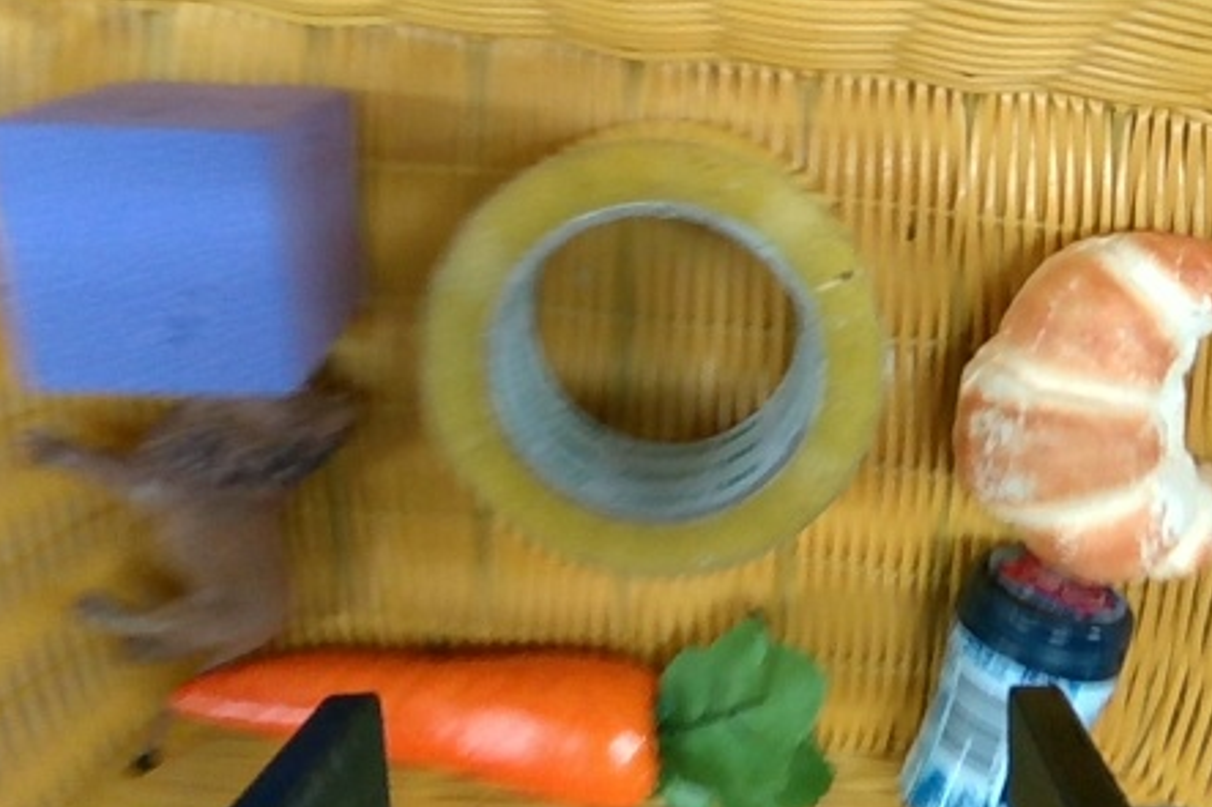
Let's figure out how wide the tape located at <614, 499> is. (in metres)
0.110 m
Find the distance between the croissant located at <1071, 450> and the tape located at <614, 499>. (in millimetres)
117 mm
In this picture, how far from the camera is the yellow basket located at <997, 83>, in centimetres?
27.9 cm
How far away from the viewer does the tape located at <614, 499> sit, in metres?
0.274 m
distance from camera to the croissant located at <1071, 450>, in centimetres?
26.4 cm
